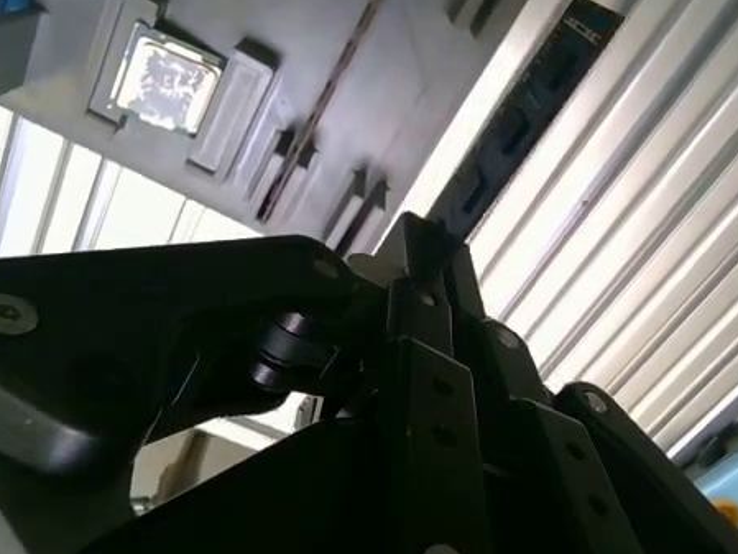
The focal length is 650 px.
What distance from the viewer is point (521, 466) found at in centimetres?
9.0

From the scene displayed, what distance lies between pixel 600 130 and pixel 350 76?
11.0 centimetres

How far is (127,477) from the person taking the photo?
0.073 metres

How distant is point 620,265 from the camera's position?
30.9 centimetres

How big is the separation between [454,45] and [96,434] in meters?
0.226

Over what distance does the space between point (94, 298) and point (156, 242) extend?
24.3 centimetres

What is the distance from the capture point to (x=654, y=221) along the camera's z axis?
29.6 cm

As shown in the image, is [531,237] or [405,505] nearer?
[405,505]

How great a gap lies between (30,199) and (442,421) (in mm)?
284

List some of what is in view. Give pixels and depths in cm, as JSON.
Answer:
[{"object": "tabletop", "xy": [732, 181], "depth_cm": 28.4}]

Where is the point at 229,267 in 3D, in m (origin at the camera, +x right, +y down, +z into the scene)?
(-0.021, -0.001, 0.097)

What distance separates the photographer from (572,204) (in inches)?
11.58

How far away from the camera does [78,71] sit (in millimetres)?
268

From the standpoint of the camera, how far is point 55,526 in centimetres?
6.4

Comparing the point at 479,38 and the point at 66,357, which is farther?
the point at 479,38

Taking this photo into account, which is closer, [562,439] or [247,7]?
[562,439]

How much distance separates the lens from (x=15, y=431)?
6.7 centimetres

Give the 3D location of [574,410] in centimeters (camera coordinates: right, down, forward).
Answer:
(3.5, 2.3, 11.0)
